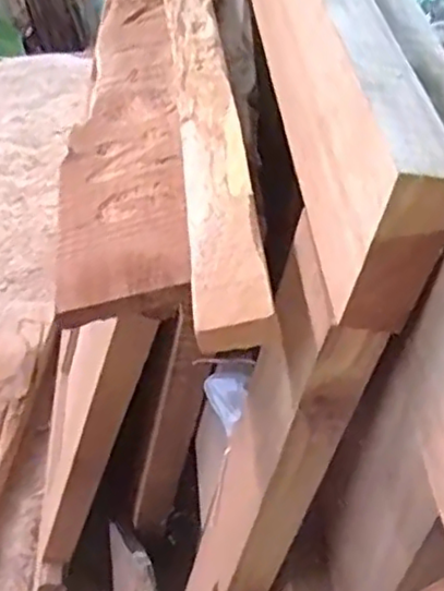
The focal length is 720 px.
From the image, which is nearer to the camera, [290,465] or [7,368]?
[290,465]

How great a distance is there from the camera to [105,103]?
58.5cm

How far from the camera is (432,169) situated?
0.972ft

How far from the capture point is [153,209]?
1.587ft

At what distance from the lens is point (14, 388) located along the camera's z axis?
1246 mm

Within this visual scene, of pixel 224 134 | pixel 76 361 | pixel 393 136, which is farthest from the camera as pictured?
pixel 76 361

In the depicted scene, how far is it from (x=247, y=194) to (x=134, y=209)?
3.54 inches

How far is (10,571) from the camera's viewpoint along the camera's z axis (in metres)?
1.055

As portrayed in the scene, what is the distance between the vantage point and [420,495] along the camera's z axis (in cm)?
35.9

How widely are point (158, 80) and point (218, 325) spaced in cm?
30.0

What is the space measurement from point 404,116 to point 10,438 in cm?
101.1

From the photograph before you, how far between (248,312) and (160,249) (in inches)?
4.04

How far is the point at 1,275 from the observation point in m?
1.538

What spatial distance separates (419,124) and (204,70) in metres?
0.264

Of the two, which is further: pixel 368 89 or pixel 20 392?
pixel 20 392

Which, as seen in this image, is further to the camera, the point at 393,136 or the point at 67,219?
the point at 67,219

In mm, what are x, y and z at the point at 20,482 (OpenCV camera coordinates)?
(-336, 312, 1179)

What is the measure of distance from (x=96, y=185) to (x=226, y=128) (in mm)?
101

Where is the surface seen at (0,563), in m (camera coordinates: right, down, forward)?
(-0.332, 0.401, 1.056)

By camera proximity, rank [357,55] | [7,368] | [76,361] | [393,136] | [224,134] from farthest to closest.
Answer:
[7,368] > [76,361] > [224,134] > [357,55] > [393,136]

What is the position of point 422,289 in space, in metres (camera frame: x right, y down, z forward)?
(0.095, -0.003, 0.338)

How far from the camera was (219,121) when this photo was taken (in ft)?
1.655

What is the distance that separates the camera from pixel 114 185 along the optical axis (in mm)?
511
